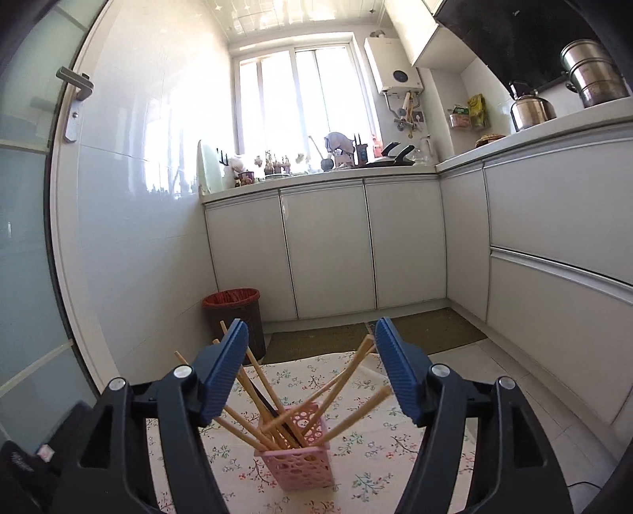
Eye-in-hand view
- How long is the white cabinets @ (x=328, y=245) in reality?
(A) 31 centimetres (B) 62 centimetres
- B
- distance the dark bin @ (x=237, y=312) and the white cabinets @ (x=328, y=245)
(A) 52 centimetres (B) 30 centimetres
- A
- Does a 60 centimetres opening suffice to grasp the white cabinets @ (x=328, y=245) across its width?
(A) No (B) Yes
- B
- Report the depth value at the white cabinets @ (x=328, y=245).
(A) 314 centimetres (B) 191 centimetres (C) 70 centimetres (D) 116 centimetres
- D
